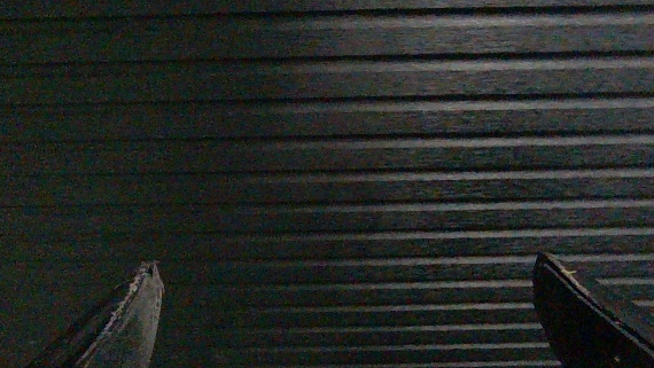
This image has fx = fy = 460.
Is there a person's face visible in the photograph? No, there is not.
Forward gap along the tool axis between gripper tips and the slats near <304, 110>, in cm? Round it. 16cm.
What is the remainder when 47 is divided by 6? The remainder is 5.
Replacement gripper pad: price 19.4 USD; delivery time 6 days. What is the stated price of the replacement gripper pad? The stated price of the replacement gripper pad is 19.4 USD.
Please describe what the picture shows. The picture shows a dark surface of parallel horizontal slats, with the tips of two gripper fingers visible at the lower left and lower right.
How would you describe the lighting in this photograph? Very dim, with visible grain.
